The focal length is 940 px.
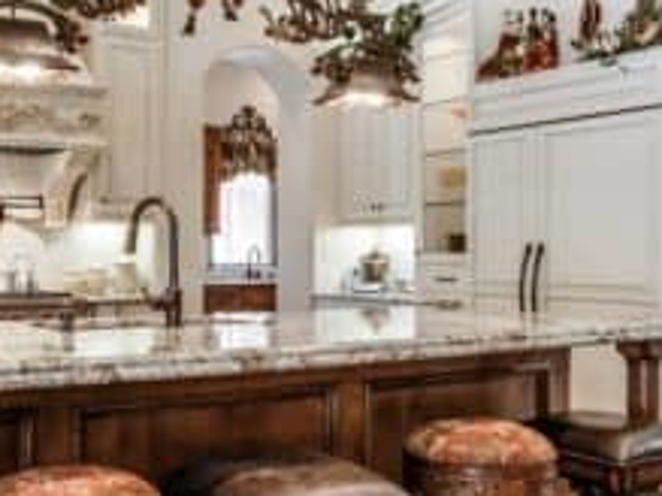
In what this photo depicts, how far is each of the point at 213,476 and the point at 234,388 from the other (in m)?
0.35

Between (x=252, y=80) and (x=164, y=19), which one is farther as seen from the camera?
(x=252, y=80)

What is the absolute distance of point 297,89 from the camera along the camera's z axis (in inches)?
282

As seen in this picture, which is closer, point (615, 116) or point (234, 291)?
point (615, 116)

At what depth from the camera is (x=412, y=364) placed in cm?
307

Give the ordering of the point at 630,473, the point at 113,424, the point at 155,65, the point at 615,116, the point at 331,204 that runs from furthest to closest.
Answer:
1. the point at 331,204
2. the point at 155,65
3. the point at 615,116
4. the point at 630,473
5. the point at 113,424

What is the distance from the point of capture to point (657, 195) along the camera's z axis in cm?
470

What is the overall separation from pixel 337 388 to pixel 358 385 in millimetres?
84

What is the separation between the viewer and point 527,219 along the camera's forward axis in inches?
208

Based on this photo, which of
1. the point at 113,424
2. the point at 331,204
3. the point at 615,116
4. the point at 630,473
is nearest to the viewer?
the point at 113,424

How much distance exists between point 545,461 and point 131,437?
3.68 feet

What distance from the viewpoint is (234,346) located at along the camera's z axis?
2.41 metres

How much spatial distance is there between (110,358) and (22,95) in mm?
3256

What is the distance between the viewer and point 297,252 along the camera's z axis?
7297 millimetres

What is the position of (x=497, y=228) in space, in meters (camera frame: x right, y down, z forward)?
(0.89, -0.11, 5.48)

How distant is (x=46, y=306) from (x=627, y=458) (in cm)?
318

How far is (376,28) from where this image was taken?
321 centimetres

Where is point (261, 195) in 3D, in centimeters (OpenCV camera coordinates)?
(-80, -58, 1039)

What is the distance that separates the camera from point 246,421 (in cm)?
272

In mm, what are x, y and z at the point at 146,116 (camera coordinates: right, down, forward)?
(-1169, -827, 5816)

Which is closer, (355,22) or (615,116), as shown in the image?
(355,22)

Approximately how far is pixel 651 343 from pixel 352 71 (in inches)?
57.1

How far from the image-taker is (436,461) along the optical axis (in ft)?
8.71
